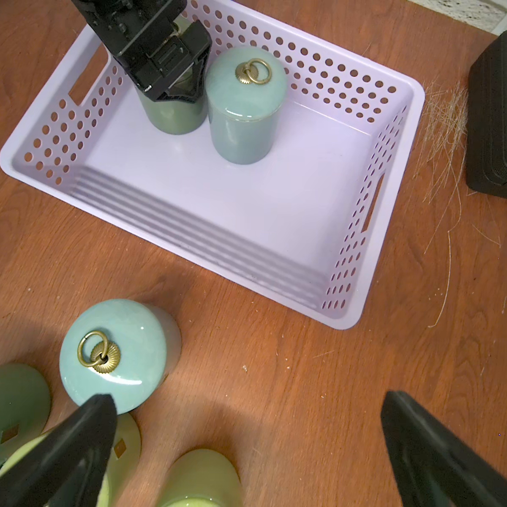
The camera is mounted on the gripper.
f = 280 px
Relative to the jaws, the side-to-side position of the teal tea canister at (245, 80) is 8 millimeters to the left.
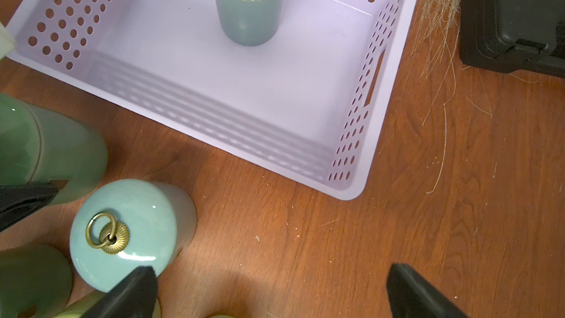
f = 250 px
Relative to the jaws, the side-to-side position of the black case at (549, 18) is 319 millimeters to the right.
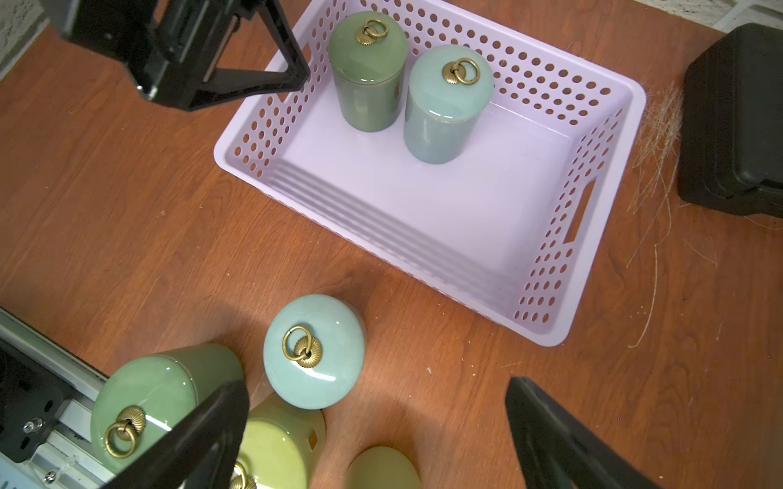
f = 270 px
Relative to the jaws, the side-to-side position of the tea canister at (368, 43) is 13 millimeters to the left.
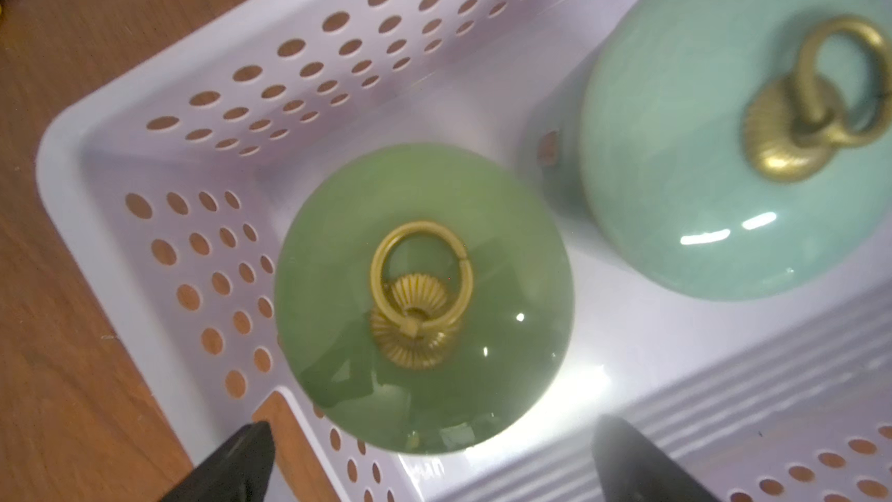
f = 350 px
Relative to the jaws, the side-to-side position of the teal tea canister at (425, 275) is 3 millimeters to the left.
